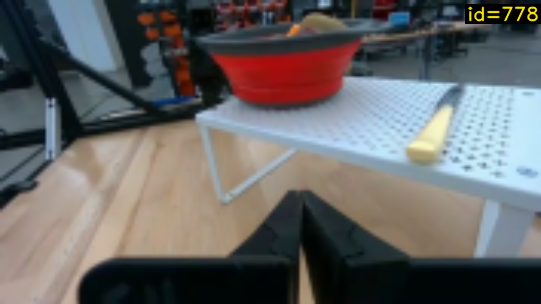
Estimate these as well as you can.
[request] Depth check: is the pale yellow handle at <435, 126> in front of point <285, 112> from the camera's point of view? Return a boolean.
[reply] true
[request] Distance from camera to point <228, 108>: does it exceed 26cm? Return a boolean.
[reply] true
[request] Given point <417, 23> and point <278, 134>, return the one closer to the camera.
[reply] point <278, 134>
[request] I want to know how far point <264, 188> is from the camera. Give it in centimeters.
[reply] 42.3
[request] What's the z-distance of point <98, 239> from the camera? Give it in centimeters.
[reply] 35.5
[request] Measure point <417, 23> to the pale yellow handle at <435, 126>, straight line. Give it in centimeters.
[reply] 283.4
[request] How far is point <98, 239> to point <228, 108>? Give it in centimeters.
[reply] 24.2
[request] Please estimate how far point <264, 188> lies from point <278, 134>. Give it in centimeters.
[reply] 17.7
